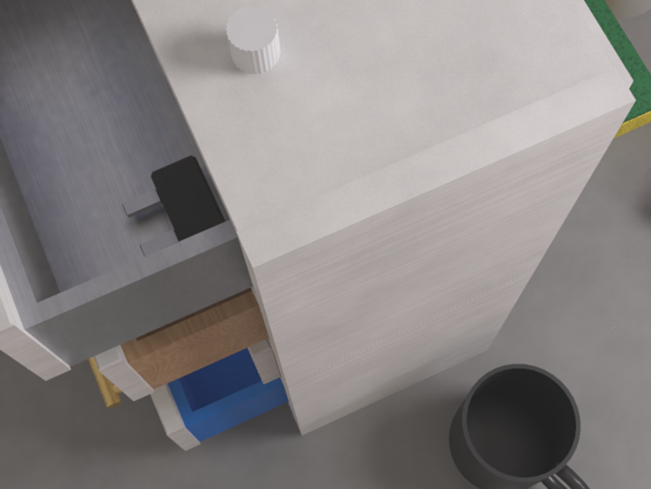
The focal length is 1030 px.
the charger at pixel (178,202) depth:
46.5 centimeters
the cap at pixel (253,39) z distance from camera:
37.8 centimeters
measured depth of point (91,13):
51.8 centimeters
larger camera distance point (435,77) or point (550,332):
point (550,332)
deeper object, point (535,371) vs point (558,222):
point (535,371)
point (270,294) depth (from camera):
40.8 centimeters
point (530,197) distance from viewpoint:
44.6 centimeters
